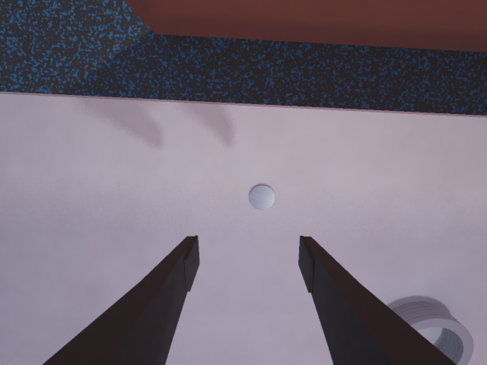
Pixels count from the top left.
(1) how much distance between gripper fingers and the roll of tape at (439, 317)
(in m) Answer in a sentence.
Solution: I'd put it at 0.26 metres.
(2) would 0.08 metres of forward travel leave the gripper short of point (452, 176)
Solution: Yes
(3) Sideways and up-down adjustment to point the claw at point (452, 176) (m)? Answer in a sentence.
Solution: 0.20 metres right and 0.02 metres up should do it.
